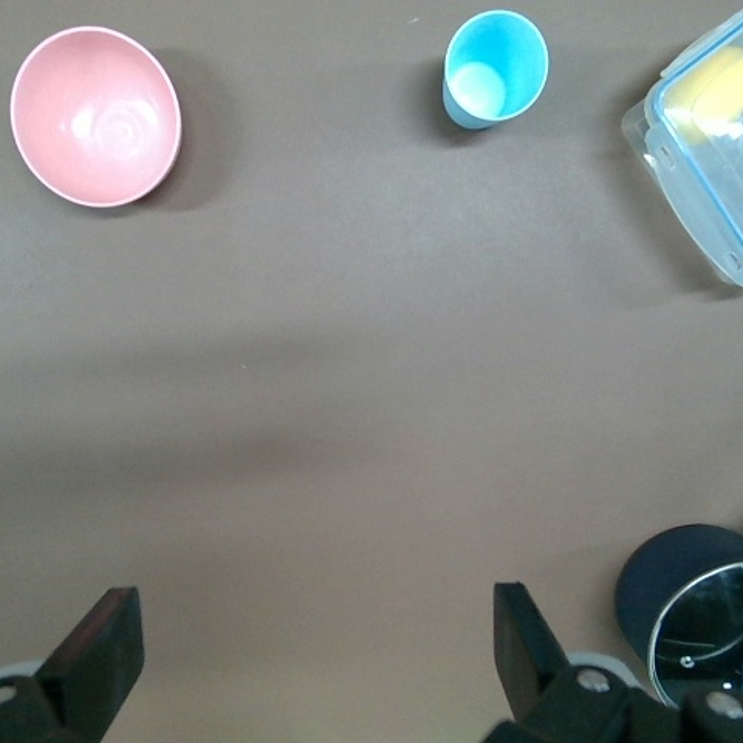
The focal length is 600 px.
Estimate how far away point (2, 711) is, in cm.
9.9
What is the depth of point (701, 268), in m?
0.544
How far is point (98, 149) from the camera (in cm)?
51.3
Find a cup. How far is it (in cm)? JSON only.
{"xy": [499, 53], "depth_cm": 48.8}
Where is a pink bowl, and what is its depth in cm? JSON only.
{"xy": [96, 112], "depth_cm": 50.5}
